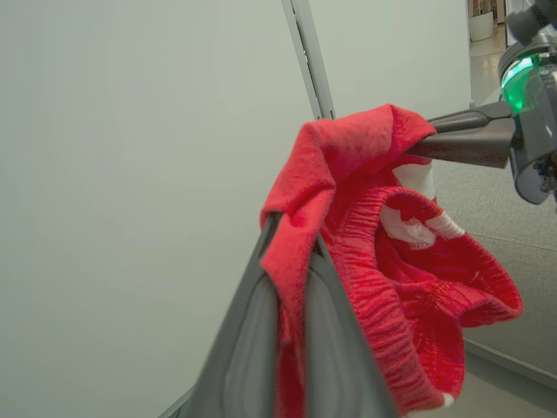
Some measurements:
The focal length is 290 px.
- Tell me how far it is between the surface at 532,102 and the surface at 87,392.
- 775 mm.
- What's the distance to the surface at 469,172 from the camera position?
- 540 mm.
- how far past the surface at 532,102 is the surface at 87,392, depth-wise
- 368 mm.
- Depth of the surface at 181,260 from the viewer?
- 610 mm.
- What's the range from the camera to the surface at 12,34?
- 371 mm.
